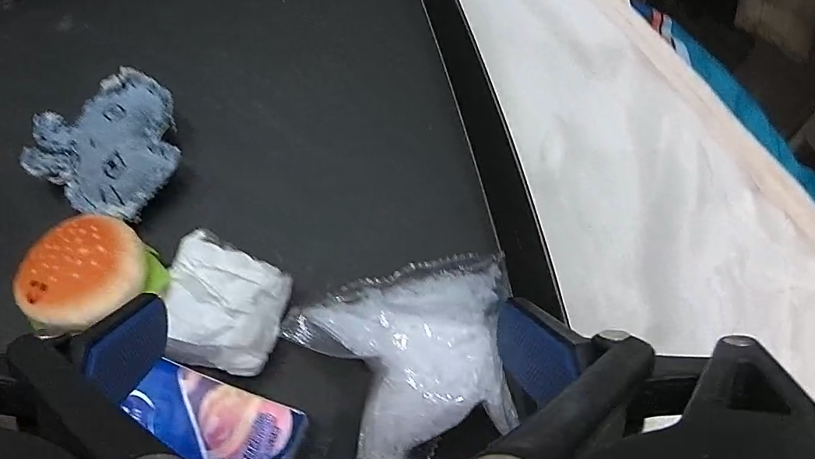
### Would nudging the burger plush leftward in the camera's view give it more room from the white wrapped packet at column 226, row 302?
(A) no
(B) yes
(B) yes

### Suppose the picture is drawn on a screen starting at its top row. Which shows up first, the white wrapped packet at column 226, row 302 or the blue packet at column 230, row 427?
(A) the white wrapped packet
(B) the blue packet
(A) the white wrapped packet

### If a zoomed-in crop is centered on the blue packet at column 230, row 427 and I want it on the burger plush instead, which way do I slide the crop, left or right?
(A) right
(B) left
(B) left

